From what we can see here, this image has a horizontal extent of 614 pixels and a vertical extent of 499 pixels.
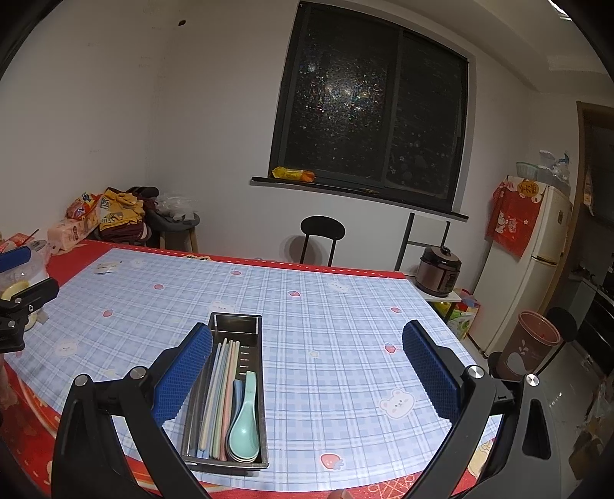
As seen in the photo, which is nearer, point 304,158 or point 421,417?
point 421,417

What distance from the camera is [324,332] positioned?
468 mm

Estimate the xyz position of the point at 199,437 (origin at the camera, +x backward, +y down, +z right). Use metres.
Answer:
(-0.211, 0.233, -0.135)

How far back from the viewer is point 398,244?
1566mm

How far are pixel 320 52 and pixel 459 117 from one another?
3.820 ft

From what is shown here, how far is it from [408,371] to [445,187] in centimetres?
168.7

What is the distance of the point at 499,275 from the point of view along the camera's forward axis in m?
1.34

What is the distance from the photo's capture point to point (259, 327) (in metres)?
0.40

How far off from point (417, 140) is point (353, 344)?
1.57 m

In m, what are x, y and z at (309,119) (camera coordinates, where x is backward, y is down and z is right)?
(-1.319, -0.861, 0.028)

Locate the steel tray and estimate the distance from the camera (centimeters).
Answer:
(250,326), 42.8 centimeters

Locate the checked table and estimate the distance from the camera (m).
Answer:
[345,307], 0.566 m

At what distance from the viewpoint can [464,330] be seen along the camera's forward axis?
5.079 feet

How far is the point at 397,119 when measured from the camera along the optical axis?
1.35 m

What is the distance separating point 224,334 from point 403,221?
4.659 feet

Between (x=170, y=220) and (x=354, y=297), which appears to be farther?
(x=170, y=220)

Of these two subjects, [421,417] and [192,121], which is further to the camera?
[192,121]

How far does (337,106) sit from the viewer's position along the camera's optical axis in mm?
1300

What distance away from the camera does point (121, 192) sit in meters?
0.94
